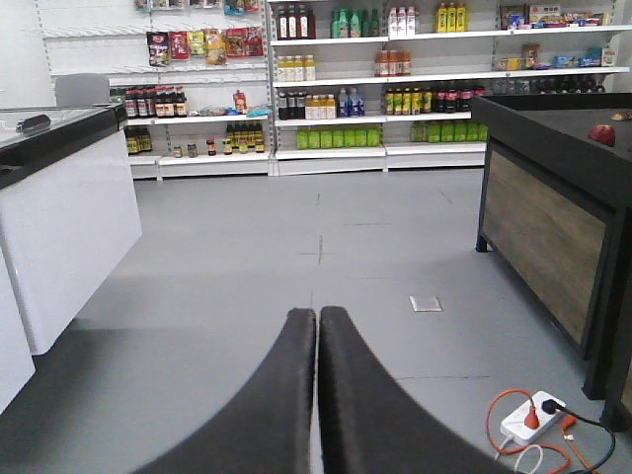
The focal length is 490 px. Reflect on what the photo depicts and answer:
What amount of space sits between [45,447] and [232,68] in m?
3.293

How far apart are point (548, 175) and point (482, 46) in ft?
8.861

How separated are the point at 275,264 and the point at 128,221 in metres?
0.800

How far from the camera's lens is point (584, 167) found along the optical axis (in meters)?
1.290

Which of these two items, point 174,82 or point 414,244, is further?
point 174,82

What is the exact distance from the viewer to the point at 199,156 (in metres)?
4.082

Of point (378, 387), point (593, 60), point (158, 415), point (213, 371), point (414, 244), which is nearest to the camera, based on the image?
point (378, 387)

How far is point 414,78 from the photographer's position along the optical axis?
12.394ft

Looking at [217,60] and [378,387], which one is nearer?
[378,387]

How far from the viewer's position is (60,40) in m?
4.049

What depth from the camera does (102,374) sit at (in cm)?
167.5

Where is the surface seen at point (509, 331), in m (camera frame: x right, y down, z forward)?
(0.715, 0.401, 1.794)

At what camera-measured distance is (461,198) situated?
3239 mm

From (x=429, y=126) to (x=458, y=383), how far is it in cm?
285.8

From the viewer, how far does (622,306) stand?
126.3cm

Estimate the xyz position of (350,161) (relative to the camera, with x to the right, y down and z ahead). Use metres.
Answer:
(0.298, -0.488, 3.949)

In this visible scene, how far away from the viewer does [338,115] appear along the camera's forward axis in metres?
3.976

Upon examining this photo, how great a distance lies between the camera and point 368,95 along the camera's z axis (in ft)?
13.555

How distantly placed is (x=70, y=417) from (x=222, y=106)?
123.29 inches

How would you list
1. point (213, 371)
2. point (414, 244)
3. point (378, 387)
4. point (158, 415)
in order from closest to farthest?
point (378, 387) < point (158, 415) < point (213, 371) < point (414, 244)

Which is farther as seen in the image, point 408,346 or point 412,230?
point 412,230

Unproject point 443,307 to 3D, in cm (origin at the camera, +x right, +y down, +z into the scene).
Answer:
(52.6, 34.6, 197.1)

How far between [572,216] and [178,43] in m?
3.416
